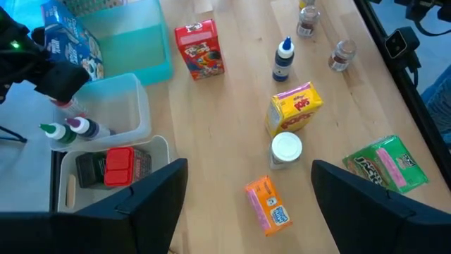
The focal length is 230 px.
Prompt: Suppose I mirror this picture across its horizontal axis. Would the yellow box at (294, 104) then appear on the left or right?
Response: Right

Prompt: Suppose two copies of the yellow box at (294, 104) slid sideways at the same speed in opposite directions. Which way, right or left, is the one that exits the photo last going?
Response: Left

